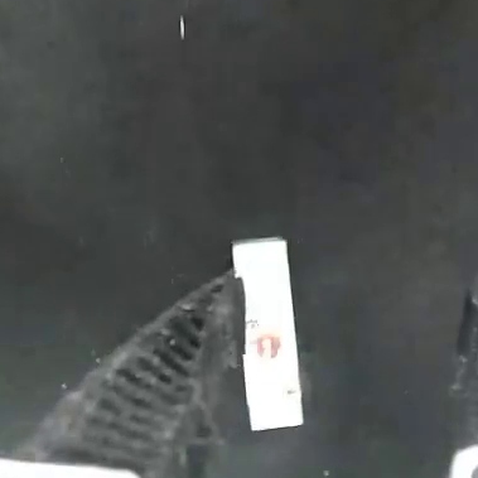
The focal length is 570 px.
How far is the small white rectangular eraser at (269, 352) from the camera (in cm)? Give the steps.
Actual span ≈ 6.4 cm
Edges: (259, 240), (277, 427)
Span in pixels = √((277 - 259)² + (427 - 240)²) = 188 px
Depth = focal length · actual span / span in pixels = 570 · 6.4 / 188 = 19.4 cm
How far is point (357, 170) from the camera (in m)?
0.199
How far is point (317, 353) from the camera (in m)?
0.200
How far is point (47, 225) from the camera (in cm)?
18.7
